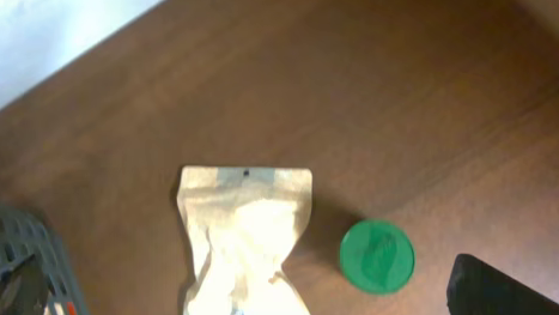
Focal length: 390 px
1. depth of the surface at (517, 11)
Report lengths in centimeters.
48.8 cm from the camera.
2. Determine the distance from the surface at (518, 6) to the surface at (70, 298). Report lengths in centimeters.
~63.9 cm
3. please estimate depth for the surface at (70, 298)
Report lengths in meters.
0.431 m.
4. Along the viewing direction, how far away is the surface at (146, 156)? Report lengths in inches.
19.6 in, roughly.
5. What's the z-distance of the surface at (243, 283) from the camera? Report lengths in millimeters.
The surface at (243, 283) sits about 410 mm away.
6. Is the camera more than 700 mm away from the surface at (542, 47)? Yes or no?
no
